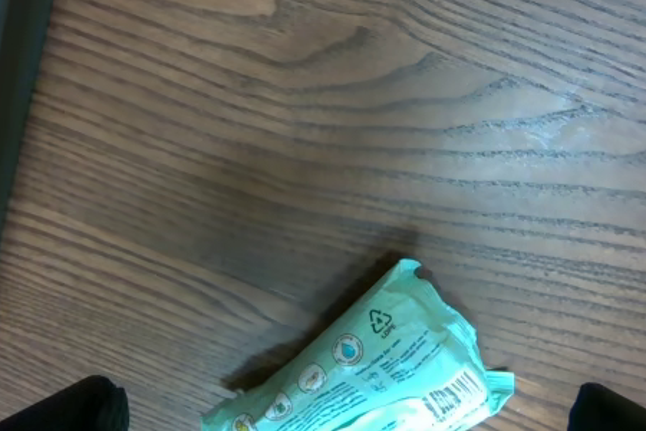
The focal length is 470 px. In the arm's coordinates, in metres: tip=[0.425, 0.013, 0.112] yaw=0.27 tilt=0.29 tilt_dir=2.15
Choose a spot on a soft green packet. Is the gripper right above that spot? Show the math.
Soft green packet: pixel (362, 388)
Going straight down, the gripper lands at: (364, 267)
Error right in the image ~ 0.002 m
Error up in the image ~ -0.045 m
Image right, in the arm's axes = (cos(yaw), sin(yaw)) = (cos(0.27), sin(0.27)) = (0.964, 0.267)
Image up, in the arm's axes = (-sin(yaw), cos(yaw)) = (-0.267, 0.964)
Move = error right * image right + error up * image up = 0.002 * (0.964, 0.267) + (-0.045) * (-0.267, 0.964) = (0.014, -0.043) m
Goal = tip + move = (0.425, 0.013) + (0.014, -0.043) = (0.439, -0.030) m
Length of the move = sqrt(0.014**2 + (-0.043)**2) = 0.045 m
Lined up (within 0.02 m)? 0.045 >= 0.02, so no
